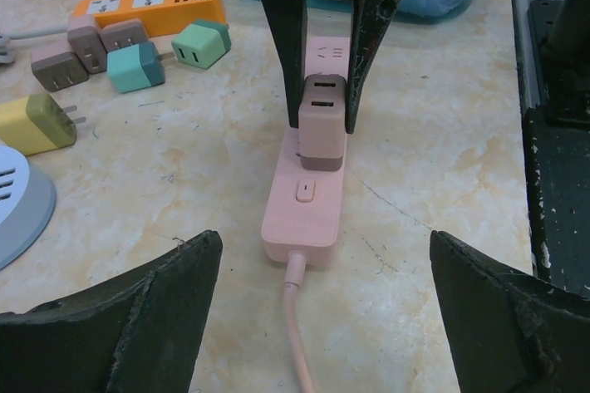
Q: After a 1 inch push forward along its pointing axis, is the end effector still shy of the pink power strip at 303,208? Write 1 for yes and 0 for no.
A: 1
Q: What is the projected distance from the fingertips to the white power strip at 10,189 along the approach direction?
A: Close to 3.1 inches.
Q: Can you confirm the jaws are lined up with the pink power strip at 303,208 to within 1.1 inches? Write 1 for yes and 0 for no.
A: 0
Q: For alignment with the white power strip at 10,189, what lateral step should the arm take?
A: It comes to 8.5 inches to the left.
